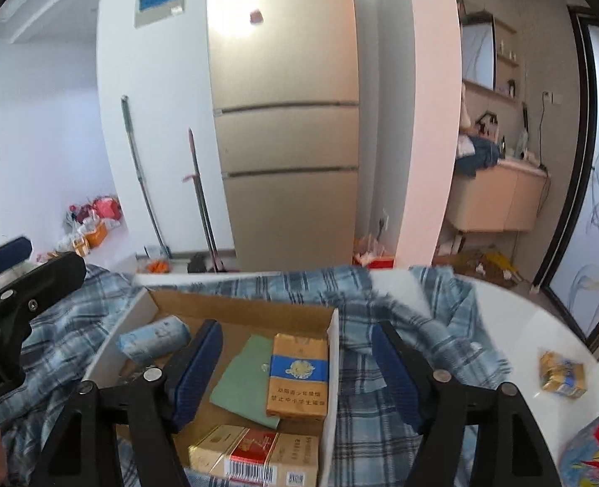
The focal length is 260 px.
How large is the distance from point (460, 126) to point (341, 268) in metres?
1.047

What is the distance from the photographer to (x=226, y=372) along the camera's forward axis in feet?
0.745

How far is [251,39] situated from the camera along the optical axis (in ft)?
2.181

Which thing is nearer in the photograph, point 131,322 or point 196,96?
point 131,322

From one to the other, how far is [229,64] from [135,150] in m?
0.975

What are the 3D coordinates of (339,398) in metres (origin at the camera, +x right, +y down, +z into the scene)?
(0.039, 0.147, 0.212)

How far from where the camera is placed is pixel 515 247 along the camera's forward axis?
1.480 metres

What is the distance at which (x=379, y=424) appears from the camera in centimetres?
18.3

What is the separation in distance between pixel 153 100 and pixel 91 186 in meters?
2.000

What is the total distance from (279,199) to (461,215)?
36.76 inches

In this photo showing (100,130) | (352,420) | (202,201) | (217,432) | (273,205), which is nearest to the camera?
(217,432)

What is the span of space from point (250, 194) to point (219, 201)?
622 millimetres

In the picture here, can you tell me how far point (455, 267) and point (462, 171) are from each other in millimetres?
787

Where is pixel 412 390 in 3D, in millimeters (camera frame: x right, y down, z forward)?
(33, 42, 60)

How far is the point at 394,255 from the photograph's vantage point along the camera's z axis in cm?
126.3

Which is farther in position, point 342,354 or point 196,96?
point 196,96

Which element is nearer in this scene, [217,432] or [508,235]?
[217,432]

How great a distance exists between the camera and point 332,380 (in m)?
0.192

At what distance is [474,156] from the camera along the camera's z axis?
3.059ft

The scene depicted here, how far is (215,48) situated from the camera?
0.671 metres

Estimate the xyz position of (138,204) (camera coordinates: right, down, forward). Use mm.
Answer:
(-1089, -276, 1480)

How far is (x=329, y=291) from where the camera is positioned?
344mm

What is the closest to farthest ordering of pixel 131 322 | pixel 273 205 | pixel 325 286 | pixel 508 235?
pixel 131 322 → pixel 325 286 → pixel 273 205 → pixel 508 235
